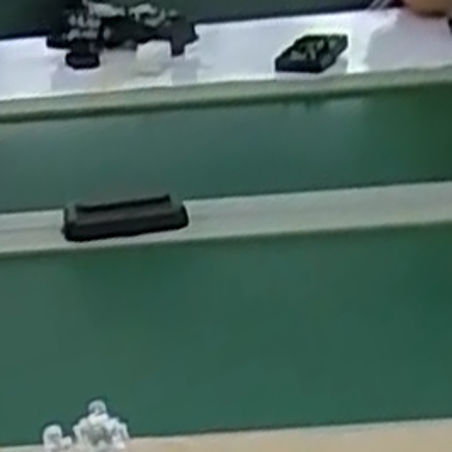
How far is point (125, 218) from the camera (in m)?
0.938
